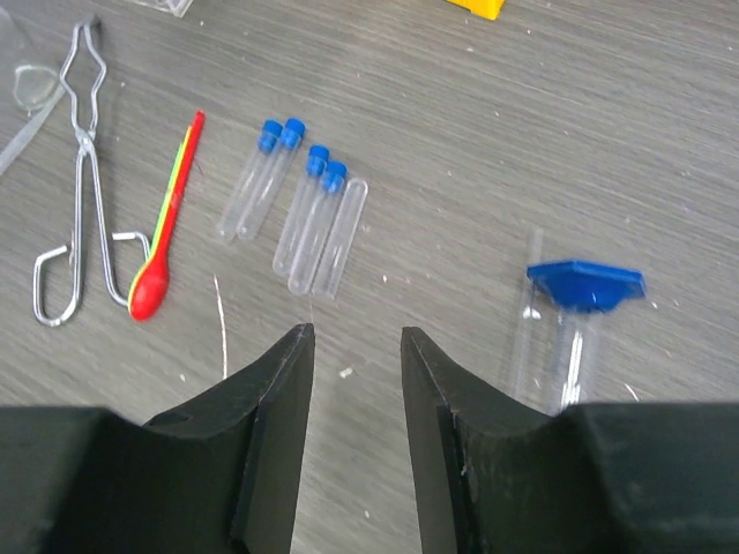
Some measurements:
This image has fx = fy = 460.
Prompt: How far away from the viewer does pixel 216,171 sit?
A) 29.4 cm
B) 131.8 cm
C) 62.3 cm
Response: A

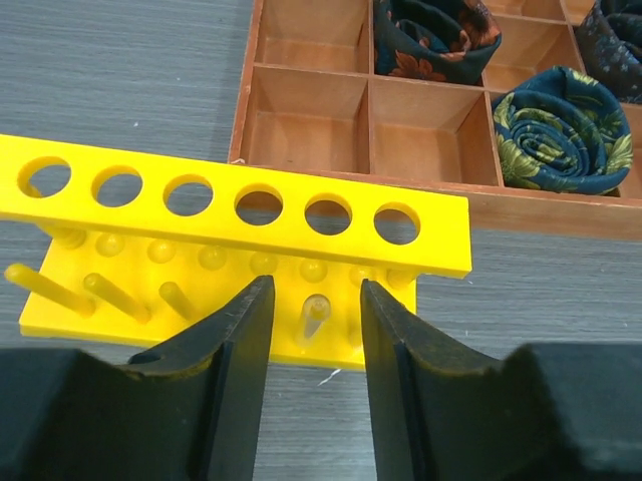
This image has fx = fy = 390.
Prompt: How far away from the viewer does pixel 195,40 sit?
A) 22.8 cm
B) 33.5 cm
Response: B

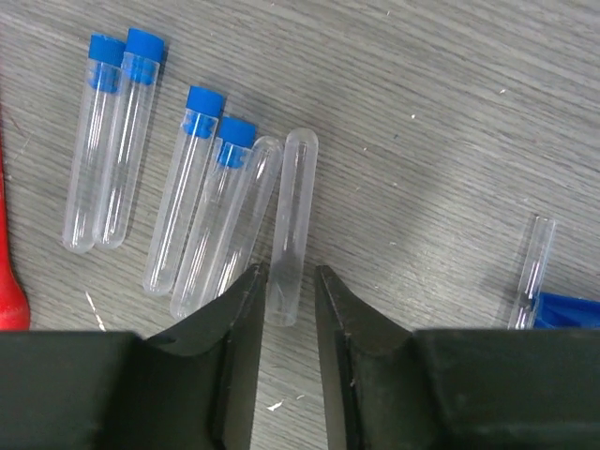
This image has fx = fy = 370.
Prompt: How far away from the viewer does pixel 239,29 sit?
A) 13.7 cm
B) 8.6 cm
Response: A

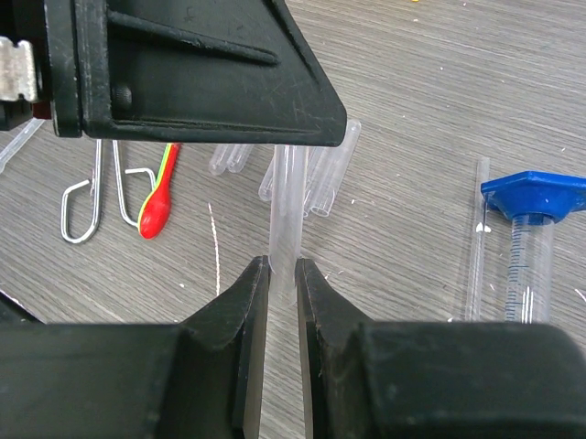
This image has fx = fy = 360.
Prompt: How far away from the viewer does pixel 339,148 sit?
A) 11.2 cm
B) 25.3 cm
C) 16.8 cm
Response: B

